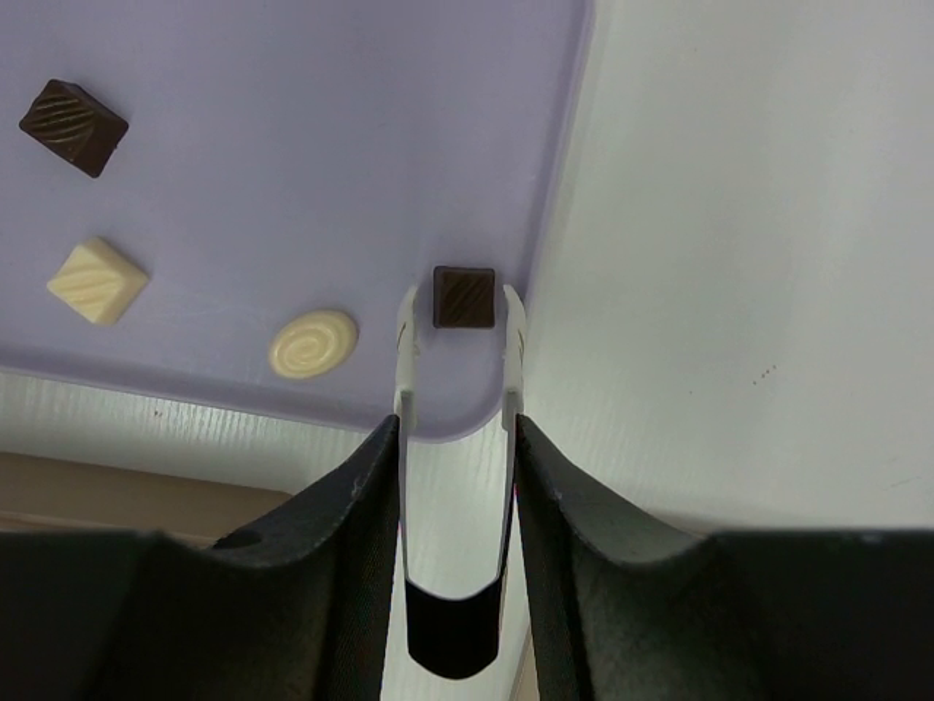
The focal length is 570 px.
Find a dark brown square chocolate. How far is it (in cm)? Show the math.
Pixel: (66, 120)
Endpoints: (55, 154), (94, 99)
Span in the image = √((94 − 55)² + (154 − 99)²) = 67 px
Actual span ≈ 2.6 cm
Distance = focal length × actual span ÷ span in the image = 570 × 2.6 ÷ 67 = 22.1 cm
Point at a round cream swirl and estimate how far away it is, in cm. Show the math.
Pixel: (318, 339)
Endpoints: (268, 359), (357, 329)
Span in the image = √((357 − 268)² + (359 − 329)²) = 94 px
Actual span ≈ 3.9 cm
Distance = focal length × actual span ÷ span in the image = 570 × 3.9 ÷ 94 = 23.6 cm
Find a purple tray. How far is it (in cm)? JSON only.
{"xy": [318, 152], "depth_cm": 23.9}
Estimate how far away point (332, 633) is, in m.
0.068
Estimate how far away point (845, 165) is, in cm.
26.3
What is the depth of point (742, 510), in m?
0.284
